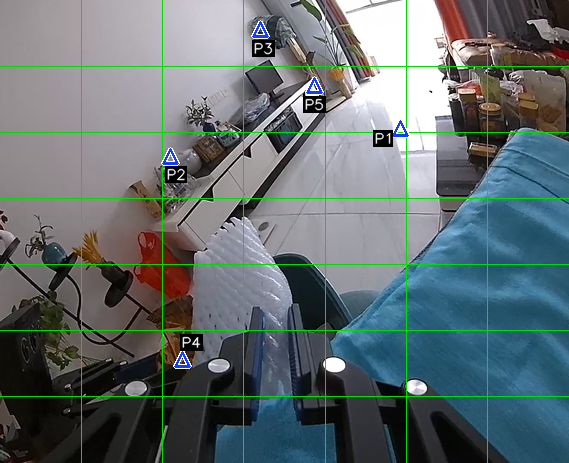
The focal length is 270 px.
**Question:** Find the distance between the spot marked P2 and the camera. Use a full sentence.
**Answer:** Looking through the camera, the spot marked P2 is about 1.70m away.

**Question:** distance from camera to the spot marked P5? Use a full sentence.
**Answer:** Measured from the camera, the spot marked P5 is 2.63m away.

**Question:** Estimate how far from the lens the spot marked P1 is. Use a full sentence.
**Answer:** The picture puts the spot marked P1 at a depth of 1.80m.

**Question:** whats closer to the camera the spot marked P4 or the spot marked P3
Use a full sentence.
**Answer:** From the camera's viewpoint, the closer of the spot marked P4 and the spot marked P3 is the spot marked P4.

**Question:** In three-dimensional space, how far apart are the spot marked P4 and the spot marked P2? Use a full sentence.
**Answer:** The vector from the spot marked P4 to the spot marked P2 has a length of 1.78m.

